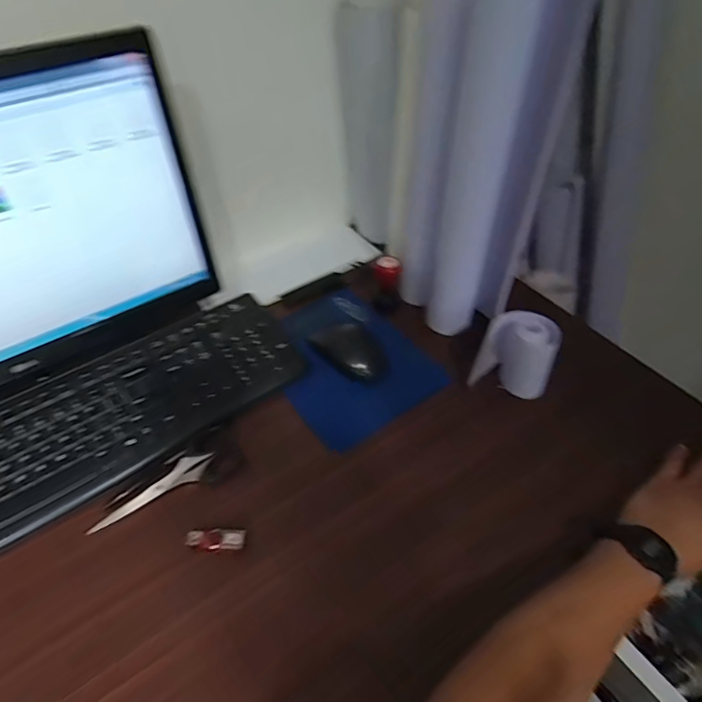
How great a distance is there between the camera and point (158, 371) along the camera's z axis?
0.582 m

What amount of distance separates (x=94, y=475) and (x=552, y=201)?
0.765m

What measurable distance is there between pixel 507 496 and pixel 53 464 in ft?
1.701

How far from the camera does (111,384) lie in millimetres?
568

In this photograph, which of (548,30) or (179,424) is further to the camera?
(179,424)

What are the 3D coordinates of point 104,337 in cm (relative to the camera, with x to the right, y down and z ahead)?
(-38.9, -2.2, 79.3)

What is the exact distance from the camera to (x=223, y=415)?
567 millimetres

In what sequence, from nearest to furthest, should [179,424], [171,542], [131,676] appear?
1. [131,676]
2. [171,542]
3. [179,424]

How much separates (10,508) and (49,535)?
4.8 cm

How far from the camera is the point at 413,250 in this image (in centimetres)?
63.8

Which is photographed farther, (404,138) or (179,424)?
(404,138)

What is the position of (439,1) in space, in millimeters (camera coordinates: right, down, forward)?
(80, -316, 455)

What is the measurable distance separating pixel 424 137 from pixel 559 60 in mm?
158

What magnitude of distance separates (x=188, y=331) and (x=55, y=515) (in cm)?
24.7

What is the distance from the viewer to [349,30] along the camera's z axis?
2.006 feet

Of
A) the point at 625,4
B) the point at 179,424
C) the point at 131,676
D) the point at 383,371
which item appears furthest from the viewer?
the point at 625,4

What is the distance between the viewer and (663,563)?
1.321 ft

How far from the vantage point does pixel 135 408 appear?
55.3 centimetres

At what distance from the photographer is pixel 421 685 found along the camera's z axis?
415 millimetres

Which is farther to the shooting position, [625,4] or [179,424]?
[625,4]

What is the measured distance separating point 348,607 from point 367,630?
0.025 meters

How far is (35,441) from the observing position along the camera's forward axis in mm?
523

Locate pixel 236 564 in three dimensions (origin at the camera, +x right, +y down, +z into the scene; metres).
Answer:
(-0.104, 0.194, 0.457)
